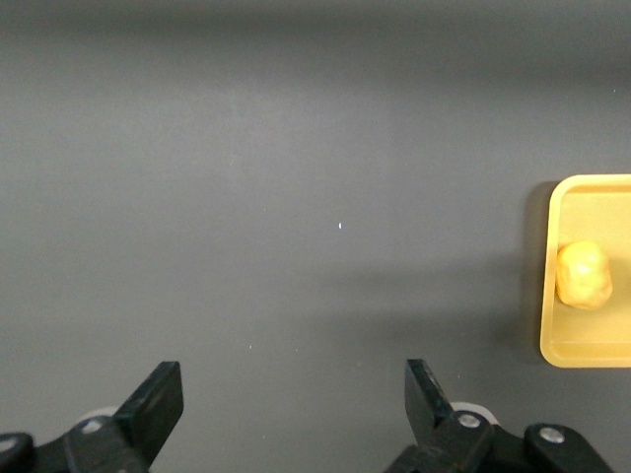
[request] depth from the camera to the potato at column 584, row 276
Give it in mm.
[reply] 481 mm.
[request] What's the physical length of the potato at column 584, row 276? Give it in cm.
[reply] 8.9 cm.
